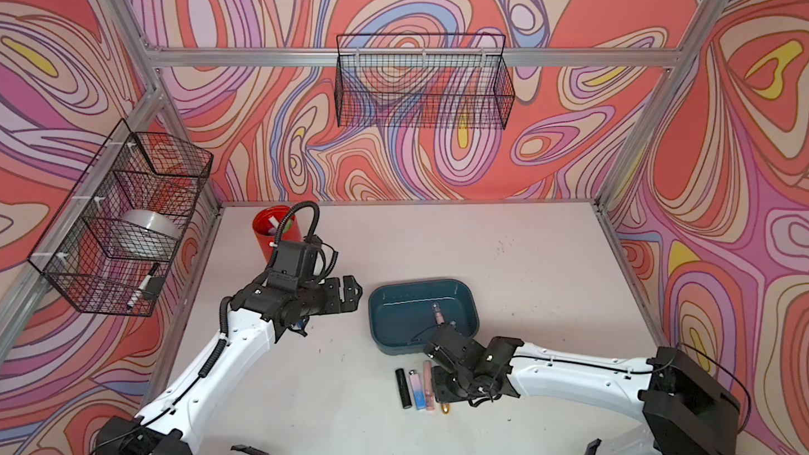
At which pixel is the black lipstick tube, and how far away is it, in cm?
(404, 393), 85.8 cm
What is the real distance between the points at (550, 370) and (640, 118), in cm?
82.0
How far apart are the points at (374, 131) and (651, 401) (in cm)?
86.2
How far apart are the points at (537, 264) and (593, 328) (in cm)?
21.7
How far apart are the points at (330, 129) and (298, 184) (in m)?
0.22
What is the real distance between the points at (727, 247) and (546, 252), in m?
0.40
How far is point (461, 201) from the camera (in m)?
1.26
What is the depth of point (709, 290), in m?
0.85
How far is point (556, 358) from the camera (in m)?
0.55
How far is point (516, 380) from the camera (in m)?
0.57
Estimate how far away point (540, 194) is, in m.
1.26
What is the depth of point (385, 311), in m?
0.98
